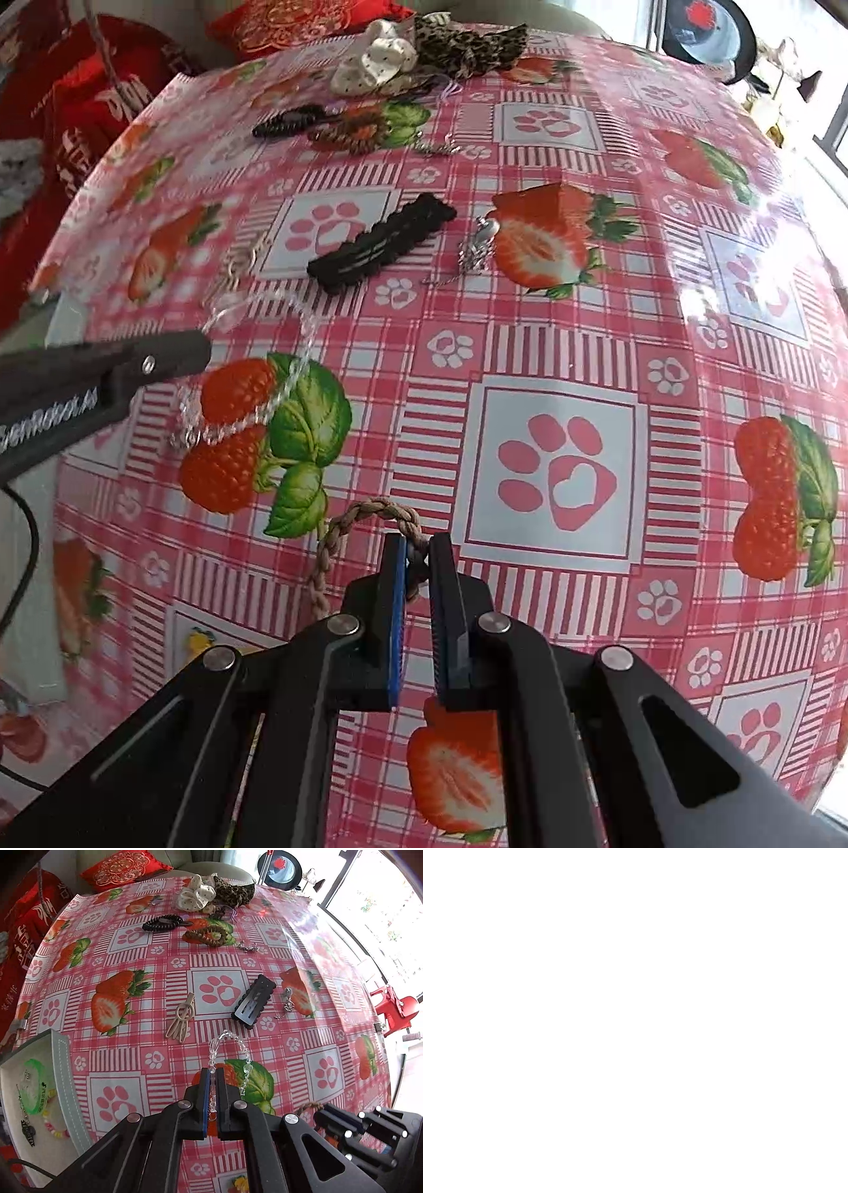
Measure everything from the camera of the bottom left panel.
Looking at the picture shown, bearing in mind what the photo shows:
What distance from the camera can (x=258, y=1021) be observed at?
0.600 feet

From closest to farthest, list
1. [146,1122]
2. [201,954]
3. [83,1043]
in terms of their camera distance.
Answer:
[146,1122] < [83,1043] < [201,954]

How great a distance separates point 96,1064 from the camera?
0.472ft

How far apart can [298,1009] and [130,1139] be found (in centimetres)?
22.2

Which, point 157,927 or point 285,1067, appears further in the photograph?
point 157,927

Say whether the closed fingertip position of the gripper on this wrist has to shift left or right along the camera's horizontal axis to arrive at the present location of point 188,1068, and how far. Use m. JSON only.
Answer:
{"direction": "left", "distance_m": 0.025}

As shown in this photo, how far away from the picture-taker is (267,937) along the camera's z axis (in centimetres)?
24.0

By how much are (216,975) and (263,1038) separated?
0.097 metres

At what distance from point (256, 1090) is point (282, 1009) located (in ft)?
0.349

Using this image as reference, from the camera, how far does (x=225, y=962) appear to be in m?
0.205

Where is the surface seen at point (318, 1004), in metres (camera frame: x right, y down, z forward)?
(0.157, -0.038, 0.205)

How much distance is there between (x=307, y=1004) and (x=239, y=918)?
201 mm

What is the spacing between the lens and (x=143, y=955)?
195mm

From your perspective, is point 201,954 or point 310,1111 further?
point 201,954

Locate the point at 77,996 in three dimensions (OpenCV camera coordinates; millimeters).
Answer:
(-188, -47, 165)

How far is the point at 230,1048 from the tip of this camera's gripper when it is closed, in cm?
4.5

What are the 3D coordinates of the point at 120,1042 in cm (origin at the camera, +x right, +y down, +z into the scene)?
(-10.0, 1.3, 15.5)

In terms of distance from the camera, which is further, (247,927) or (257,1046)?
(247,927)

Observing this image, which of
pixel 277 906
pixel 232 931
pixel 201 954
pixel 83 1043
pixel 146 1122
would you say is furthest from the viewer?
pixel 277 906

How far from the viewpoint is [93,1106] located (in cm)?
12.8

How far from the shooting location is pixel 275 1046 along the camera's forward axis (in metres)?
0.176

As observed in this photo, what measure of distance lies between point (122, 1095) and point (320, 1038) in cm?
24.9

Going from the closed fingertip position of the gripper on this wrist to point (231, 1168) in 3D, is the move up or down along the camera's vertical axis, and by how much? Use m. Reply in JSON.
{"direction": "down", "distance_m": 0.112}

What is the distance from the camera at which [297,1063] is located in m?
0.172

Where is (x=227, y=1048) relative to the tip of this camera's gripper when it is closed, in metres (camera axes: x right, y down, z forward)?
(0.015, -0.016, 0.038)

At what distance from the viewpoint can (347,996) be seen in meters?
0.226

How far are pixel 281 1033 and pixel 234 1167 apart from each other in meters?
0.163
